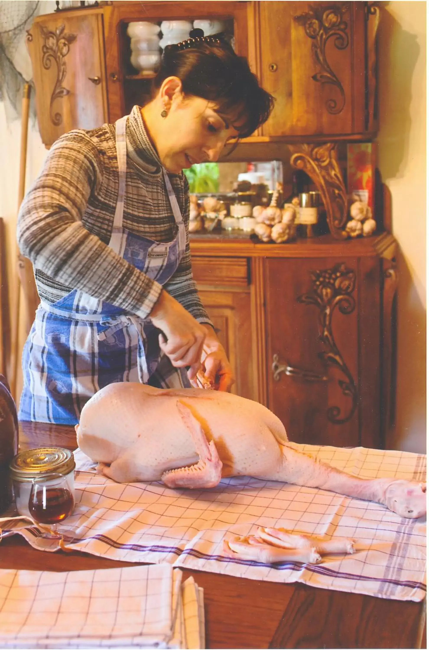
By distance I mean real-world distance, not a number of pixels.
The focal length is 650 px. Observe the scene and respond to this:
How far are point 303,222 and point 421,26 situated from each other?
74cm

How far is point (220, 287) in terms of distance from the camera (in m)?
2.29

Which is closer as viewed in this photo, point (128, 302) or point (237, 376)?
point (128, 302)

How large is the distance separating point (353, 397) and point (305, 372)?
0.18m

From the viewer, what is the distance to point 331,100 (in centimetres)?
212

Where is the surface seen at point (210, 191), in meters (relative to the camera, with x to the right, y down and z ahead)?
(-0.02, -0.54, 2.63)

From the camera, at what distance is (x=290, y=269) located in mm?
2160

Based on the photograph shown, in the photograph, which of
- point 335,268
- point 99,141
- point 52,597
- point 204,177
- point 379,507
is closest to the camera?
point 52,597

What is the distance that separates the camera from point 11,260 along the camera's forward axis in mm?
2775

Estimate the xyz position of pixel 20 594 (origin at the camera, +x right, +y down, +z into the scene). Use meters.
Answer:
(-0.24, 0.33, 0.80)

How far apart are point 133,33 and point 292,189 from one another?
30.9 inches

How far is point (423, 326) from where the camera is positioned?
2.29 m

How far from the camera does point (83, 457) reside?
121 centimetres

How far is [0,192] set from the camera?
110 inches

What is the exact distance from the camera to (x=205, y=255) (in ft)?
7.42

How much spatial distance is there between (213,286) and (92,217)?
1.05 metres

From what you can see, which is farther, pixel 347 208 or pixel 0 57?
pixel 0 57

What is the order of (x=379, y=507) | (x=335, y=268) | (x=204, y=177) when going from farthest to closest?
1. (x=204, y=177)
2. (x=335, y=268)
3. (x=379, y=507)

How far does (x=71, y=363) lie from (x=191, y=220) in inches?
43.4

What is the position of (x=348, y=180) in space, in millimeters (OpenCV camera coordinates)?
(472, -509, 2311)

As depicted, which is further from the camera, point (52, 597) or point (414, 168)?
point (414, 168)

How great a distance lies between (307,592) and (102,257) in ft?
1.81

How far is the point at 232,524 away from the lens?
97cm
